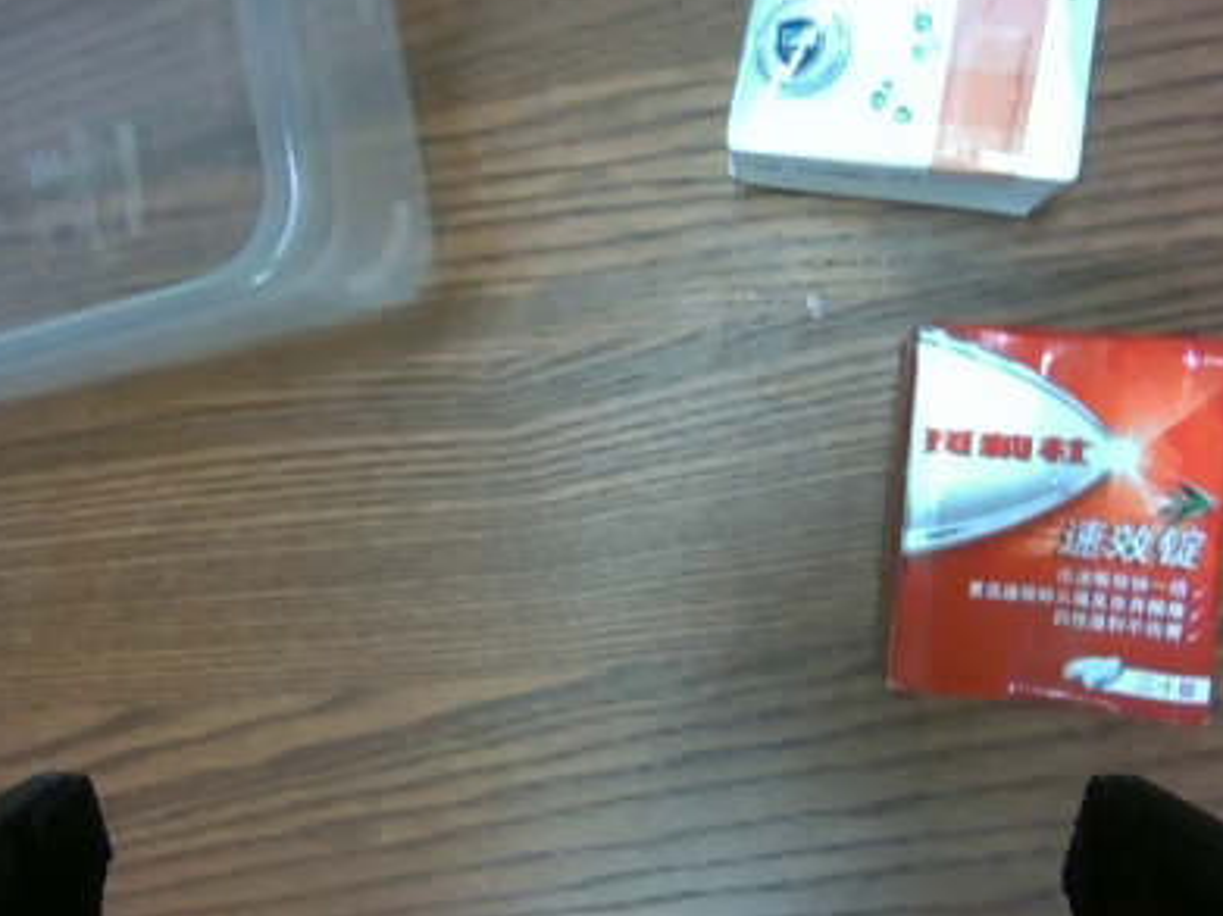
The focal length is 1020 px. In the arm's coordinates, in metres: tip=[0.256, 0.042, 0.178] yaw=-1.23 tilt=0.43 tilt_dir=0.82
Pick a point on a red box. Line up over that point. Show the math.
Red box: at (1071, 426)
Spot straight below the gripper: (715, 551)
Gap right in the image ≈ 0.082 m
Gap up in the image ≈ 0.036 m
Image right, in the arm's axes = (cos(yaw), sin(yaw)) = (cos(-1.23), sin(-1.23)) = (0.334, -0.942)
Image up, in the arm's axes = (-sin(yaw), cos(yaw)) = (0.942, 0.334)
Move = gap right × image right + gap up × image up = 0.082 × (0.334, -0.942) + 0.036 × (0.942, 0.334) = (0.061, -0.065) m
Target = tip + move = (0.256, 0.042) + (0.061, -0.065) = (0.317, -0.023) m
Length of the move = √(0.061² + (-0.065)²) = 0.089 m
Already lined up (within 0.02 m)? 0.089 ≥ 0.02, so no
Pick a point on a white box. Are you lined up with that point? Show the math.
White box: at (911, 89)
Spot straight below the gripper: (715, 551)
Gap right in the image ≈ 0.045 m
Gap up in the image ≈ 0.111 m
Image right, in the arm's axes = (cos(yaw), sin(yaw)) = (cos(-1.23), sin(-1.23)) = (0.334, -0.942)
Image up, in the arm's axes = (-sin(yaw), cos(yaw)) = (0.942, 0.334)
Move = gap right × image right + gap up × image up = 0.045 × (0.334, -0.942) + 0.111 × (0.942, 0.334) = (0.120, -0.005) m
Target = tip + move = (0.256, 0.042) + (0.120, -0.005) = (0.376, 0.037) m
Length of the move = √(0.120² + (-0.005)²) = 0.120 m
Lined up (within 0.02 m)? 0.120 ≥ 0.02, so no
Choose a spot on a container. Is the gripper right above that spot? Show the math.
Container: at (35, 117)
Spot straight below the gripper: (715, 551)
Gap right in the image ≈ -0.217 m
Gap up in the image ≈ 0.131 m
Image right, in the arm's axes = (cos(yaw), sin(yaw)) = (cos(-1.23), sin(-1.23)) = (0.334, -0.942)
Image up, in the arm's axes = (-sin(yaw), cos(yaw)) = (0.942, 0.334)
Move = gap right × image right + gap up × image up = -0.217 × (0.334, -0.942) + 0.131 × (0.942, 0.334) = (0.051, 0.248) m
Target = tip + move = (0.256, 0.042) + (0.051, 0.248) = (0.307, 0.290) m
Length of the move = √(0.051² + 0.248²) = 0.253 m
Lined up (within 0.02 m)? 0.253 ≥ 0.02, so no
